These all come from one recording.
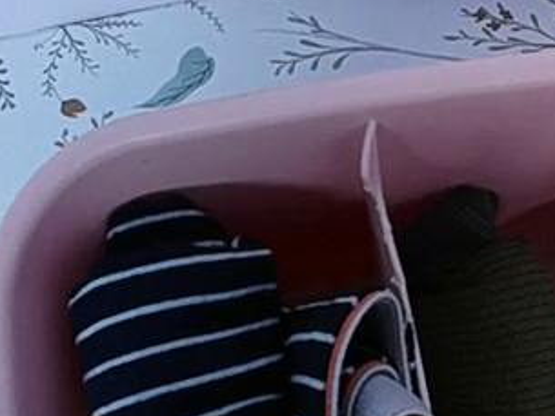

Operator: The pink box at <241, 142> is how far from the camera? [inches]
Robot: 3.8
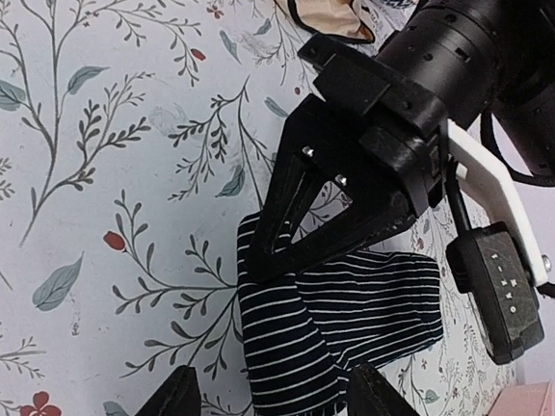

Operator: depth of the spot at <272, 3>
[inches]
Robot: 10.6
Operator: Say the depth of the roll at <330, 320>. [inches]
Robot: 7.2
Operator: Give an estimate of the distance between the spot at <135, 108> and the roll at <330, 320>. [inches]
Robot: 6.4
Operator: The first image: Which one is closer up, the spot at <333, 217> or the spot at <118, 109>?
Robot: spot at <333, 217>
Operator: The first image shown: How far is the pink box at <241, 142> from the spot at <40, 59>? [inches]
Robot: 5.4
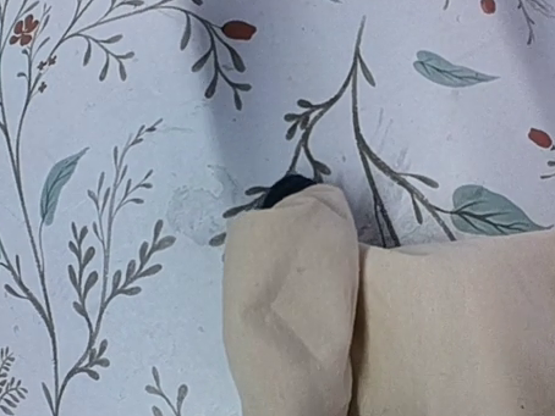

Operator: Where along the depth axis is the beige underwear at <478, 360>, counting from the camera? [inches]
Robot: 3.3
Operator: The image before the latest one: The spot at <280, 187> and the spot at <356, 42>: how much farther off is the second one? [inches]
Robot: 7.5
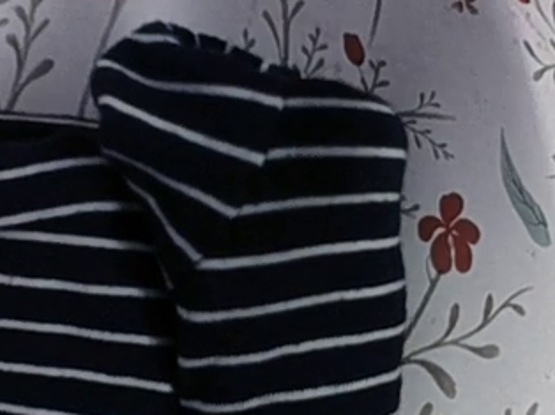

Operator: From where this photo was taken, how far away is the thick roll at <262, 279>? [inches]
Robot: 3.3
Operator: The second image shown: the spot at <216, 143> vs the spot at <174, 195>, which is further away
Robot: spot at <216, 143>
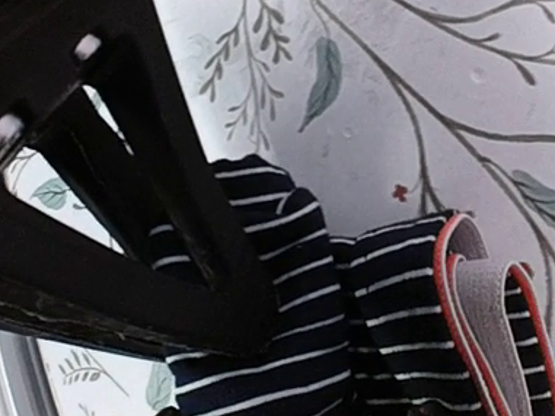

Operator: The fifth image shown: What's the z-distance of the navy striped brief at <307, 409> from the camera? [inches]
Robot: 3.5
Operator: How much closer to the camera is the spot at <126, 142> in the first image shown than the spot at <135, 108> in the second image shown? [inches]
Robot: 2.7
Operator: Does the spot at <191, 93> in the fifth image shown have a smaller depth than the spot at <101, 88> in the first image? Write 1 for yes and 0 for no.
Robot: 1
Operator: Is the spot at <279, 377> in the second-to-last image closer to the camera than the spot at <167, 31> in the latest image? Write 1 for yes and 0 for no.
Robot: 1
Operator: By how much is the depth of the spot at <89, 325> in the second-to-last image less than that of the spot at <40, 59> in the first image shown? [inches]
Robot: 4.4
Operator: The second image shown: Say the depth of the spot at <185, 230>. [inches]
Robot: 6.3
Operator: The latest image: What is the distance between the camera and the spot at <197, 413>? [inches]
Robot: 3.5
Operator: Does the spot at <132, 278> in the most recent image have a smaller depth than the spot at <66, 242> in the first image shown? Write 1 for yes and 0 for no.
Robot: 1
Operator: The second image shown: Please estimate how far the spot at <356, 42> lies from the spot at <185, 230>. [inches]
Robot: 11.9
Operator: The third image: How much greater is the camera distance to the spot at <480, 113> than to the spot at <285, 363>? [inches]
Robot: 1.3
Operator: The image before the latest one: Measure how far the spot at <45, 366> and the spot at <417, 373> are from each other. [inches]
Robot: 3.0
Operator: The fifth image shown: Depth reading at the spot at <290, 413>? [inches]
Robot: 3.5
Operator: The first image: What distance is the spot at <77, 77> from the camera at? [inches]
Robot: 7.8
